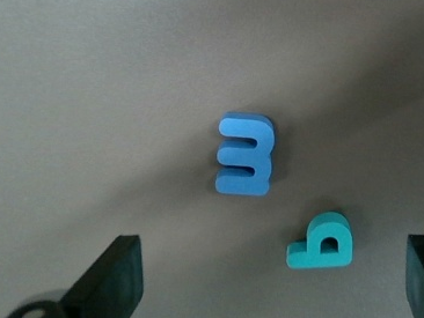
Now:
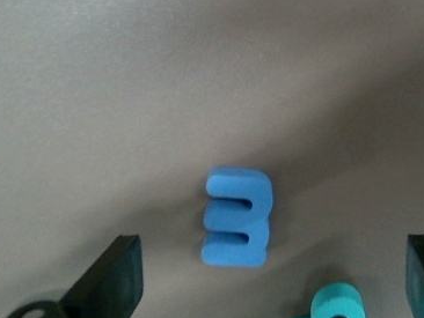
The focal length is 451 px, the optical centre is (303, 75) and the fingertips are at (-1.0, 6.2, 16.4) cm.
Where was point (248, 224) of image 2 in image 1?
[254, 160]
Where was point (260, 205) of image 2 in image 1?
[263, 144]
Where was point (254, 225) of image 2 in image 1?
[259, 160]
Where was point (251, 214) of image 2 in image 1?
[256, 151]
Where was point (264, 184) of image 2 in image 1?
[267, 127]
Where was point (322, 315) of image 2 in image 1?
[316, 236]
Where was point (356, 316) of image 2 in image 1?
[344, 238]
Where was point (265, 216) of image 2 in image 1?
[268, 153]
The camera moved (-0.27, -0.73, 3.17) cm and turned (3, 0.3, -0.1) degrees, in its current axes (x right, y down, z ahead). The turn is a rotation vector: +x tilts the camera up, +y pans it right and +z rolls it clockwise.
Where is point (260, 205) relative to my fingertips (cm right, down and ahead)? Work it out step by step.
Match in image 1: (263, 144)
Lens distortion: small
With the camera's turn undone = (263, 144) rotated by (-3, -0.3, 0.1) degrees = (260, 168)
Shift in y = 168 - 205 = -37 px
Pixels from centre = 168 - 75 = 93 px
Depth = (focal length · move down - pixels from centre · move ahead) / shift = (451 · (-0.73) - 93 · 3.17) / (-37) = (-329.23 - 294.81) / (-37) = -624.04 / (-37) = 16.9 cm
Right of the camera = (x - centre x) · depth / focal length = (260 - 303) · 16.9 / 451 = -1.6 cm
Down from the camera = (y - centre y) · depth / focal length = (205 - 75) · 16.9 / 451 = 4.9 cm
From the fingertips = (right, down, depth) - fingertips = (-1.6, 4.9, 16.9) - (-1.0, 6.2, 16.4) = (-0.6, -1.3, 0.5) cm
Between the fingers? maybe
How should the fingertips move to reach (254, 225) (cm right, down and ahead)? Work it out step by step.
Match in image 1: (259, 160)
Lens distortion: small
With the camera's turn undone = (259, 160) rotated by (-3, -0.3, 0.1) degrees = (256, 185)
Shift in y = 185 - 225 = -40 px
Pixels from centre = 185 - 75 = 110 px
Depth = (focal length · move down - pixels from centre · move ahead) / shift = (451 · (-0.73) - 110 · 3.17) / (-40) = (-329.23 - 348.7) / (-40) = -677.93 / (-40) = 16.9 cm
Right of the camera = (x - centre x) · depth / focal length = (254 - 303) · 16.9 / 451 = -1.8 cm
Down from the camera = (y - centre y) · depth / focal length = (225 - 75) · 16.9 / 451 = 5.6 cm
From the fingertips = (right, down, depth) - fingertips = (-1.8, 5.6, 16.9) - (-1.0, 6.2, 16.4) = (-0.8, -0.6, 0.5) cm
Between the fingers? maybe
